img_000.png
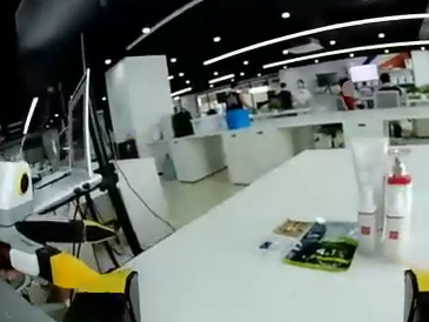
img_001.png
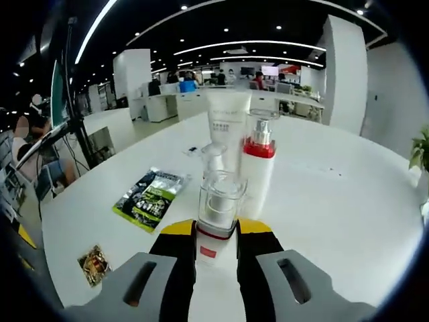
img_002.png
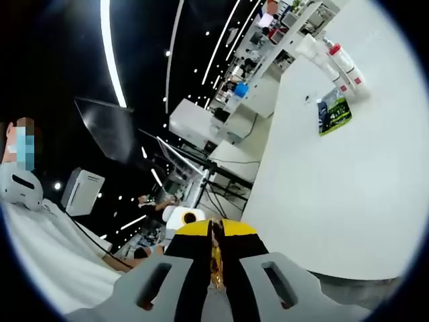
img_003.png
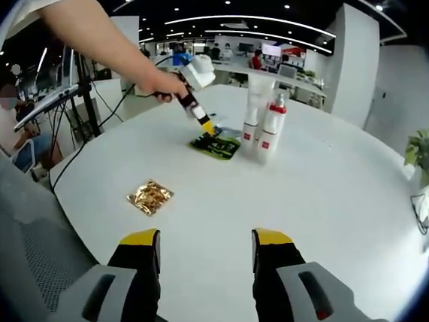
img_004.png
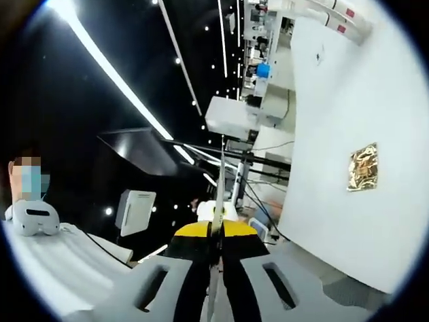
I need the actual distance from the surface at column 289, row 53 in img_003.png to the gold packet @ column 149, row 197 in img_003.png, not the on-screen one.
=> Around 5.86m
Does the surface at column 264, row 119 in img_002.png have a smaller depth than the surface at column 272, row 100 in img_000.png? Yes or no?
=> Yes
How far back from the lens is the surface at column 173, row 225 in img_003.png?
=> Around 0.22m
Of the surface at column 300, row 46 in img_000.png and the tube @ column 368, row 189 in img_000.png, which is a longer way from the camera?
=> The surface at column 300, row 46 in img_000.png
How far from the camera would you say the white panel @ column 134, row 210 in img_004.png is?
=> Around 2.31m
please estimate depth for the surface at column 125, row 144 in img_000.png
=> Around 4.55m
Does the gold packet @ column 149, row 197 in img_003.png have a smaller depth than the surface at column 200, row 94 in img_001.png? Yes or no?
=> Yes
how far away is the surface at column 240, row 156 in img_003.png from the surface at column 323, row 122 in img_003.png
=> Around 0.60m
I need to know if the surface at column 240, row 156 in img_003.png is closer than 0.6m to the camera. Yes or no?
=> Yes
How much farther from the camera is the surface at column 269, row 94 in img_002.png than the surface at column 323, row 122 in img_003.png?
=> 1.78m
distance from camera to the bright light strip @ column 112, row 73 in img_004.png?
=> Around 1.19m
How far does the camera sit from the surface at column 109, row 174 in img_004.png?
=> Around 1.96m
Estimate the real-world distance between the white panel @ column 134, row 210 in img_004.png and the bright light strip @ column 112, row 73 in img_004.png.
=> Around 2.34m
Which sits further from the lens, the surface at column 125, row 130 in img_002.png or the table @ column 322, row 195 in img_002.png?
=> The surface at column 125, row 130 in img_002.png
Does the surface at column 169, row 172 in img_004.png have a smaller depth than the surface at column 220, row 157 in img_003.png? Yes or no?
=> No
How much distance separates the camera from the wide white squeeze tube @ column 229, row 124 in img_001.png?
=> Around 0.17m
